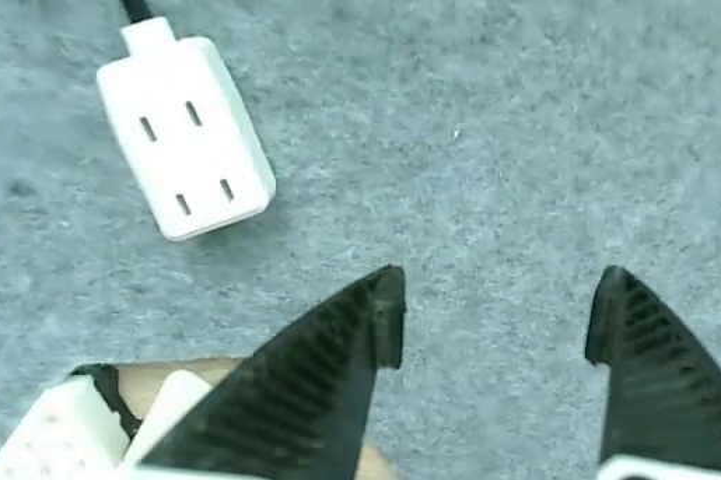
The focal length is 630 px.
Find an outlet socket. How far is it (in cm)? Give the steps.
Location: (185, 133)
Edges: (138, 24), (224, 225)
Apparent size = √((224 - 138)² + (225 - 24)²) = 219 px
Actual size ≈ 5.7 cm
Depth = focal length × actual size / apparent size = 630 × 5.7 / 219 = 16.4 cm
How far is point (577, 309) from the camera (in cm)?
21.3
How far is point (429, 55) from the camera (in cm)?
18.3
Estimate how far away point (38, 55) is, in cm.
16.9
